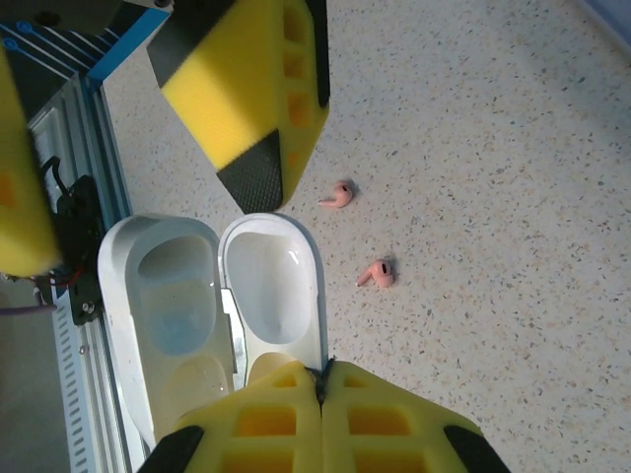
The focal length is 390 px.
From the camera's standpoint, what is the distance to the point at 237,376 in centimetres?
10.5

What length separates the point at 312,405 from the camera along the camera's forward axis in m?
0.069

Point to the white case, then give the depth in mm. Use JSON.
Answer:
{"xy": [271, 281], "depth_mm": 93}

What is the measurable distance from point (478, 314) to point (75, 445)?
1.466ft

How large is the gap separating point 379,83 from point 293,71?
269 mm

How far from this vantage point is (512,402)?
0.819ft

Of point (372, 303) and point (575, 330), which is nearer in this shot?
point (575, 330)

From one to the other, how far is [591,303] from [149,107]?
522 millimetres

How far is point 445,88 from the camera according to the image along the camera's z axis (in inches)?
12.69

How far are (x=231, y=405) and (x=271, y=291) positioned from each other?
0.099 ft

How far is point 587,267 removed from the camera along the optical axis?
0.814ft

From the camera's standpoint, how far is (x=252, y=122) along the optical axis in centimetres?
10.7

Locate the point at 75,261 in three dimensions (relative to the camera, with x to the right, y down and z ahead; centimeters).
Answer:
(-29.1, 2.6, 46.2)

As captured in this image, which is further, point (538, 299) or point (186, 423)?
point (538, 299)

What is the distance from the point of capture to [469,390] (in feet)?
0.861

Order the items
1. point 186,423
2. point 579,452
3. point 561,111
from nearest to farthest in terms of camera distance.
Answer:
point 186,423 → point 579,452 → point 561,111

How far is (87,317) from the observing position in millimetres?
449

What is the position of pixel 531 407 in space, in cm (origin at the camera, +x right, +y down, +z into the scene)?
(13.7, 10.7, 24.4)
